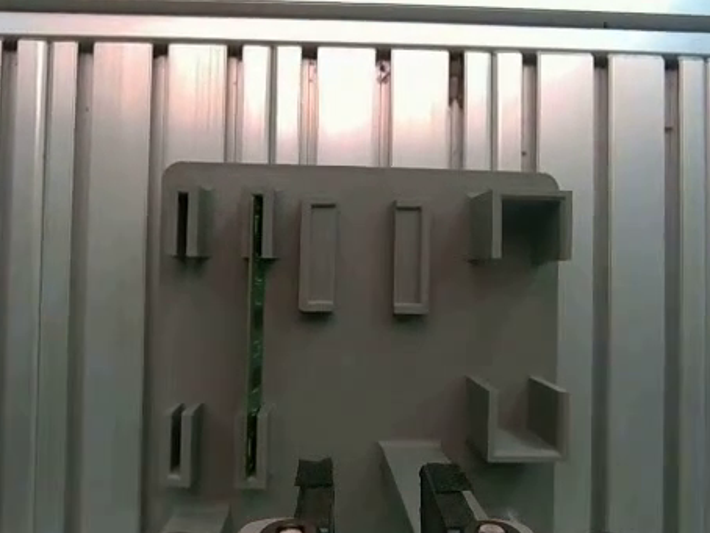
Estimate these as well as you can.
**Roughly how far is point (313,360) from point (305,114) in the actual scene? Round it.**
Approximately 5 inches.

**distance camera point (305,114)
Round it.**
Approximately 13 inches.

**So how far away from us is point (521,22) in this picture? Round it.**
Approximately 13 inches.

